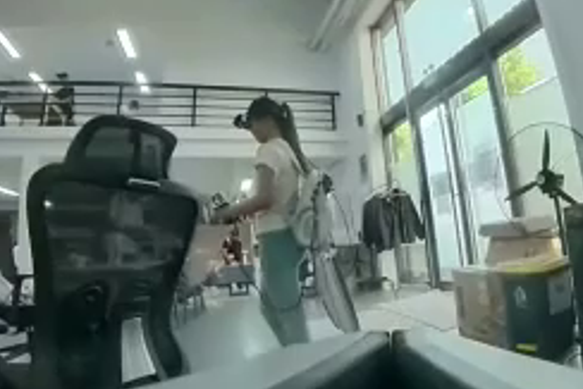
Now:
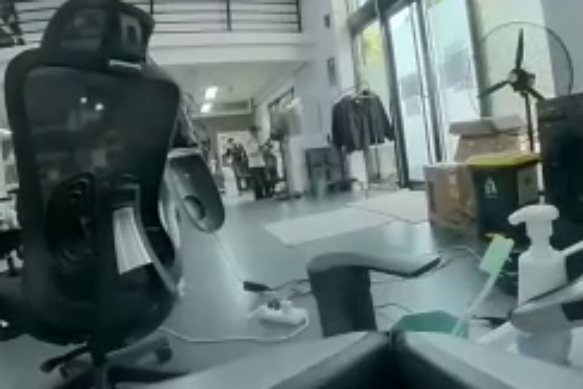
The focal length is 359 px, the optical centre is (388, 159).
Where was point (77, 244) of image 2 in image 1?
[84, 347]
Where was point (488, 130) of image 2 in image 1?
[518, 232]
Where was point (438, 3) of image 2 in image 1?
[466, 103]
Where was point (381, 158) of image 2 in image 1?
[411, 257]
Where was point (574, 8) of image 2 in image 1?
out of view
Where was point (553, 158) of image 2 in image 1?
out of view
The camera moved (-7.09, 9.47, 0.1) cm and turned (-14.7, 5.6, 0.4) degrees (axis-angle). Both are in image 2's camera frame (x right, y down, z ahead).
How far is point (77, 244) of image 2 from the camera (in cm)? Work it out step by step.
In image 1: (84, 347)
Lens distortion: too large to triangulate
Depth: about 70.4 cm
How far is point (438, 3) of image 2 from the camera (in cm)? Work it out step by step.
In image 1: (466, 103)
Lens distortion: too large to triangulate
Depth: about 431.7 cm
